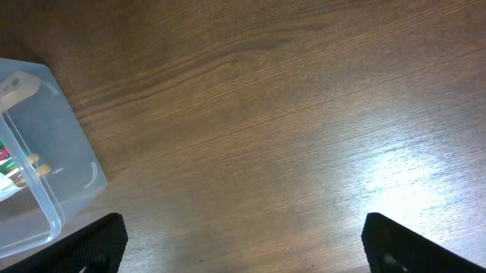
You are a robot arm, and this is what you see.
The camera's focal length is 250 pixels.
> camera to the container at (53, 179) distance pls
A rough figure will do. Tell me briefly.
I'd say 0.23 m.
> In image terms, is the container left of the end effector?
yes
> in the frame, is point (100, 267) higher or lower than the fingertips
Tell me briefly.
Point (100, 267) is lower in the frame.
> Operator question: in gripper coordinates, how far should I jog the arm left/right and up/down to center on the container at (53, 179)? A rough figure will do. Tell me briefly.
Go 0.18 m left and 0.06 m down.
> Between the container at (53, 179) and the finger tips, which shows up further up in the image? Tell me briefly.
The container at (53, 179) is further up in the image.
